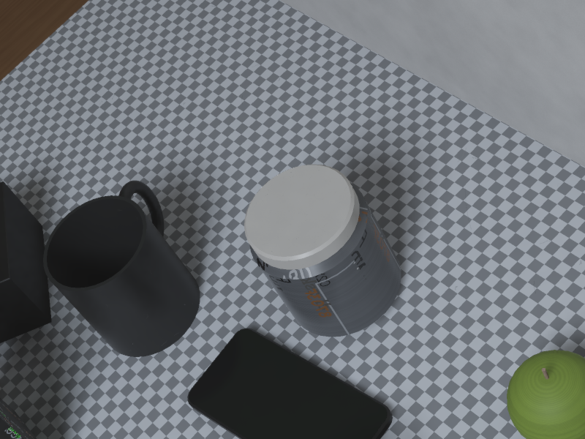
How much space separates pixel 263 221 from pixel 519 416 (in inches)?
8.81

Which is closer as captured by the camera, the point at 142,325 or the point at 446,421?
the point at 446,421

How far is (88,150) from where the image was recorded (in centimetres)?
120.7

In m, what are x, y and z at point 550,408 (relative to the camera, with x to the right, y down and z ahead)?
(0.159, 0.116, 0.831)

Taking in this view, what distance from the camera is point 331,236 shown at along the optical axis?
909 mm

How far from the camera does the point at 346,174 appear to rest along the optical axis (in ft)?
3.535

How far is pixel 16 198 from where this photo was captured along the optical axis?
3.724 feet

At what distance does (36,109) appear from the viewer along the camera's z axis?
126.7 centimetres

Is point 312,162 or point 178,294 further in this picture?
point 312,162

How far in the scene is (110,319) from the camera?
1.003 meters

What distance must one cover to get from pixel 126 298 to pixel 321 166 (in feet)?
0.574

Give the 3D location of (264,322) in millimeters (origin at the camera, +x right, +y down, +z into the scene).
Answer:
(-21, 78, 1021)

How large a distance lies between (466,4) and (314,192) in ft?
0.552

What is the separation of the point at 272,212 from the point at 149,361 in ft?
0.588

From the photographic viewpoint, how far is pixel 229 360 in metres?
1.002

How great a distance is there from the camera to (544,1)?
85.1cm

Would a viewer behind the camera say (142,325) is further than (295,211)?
Yes
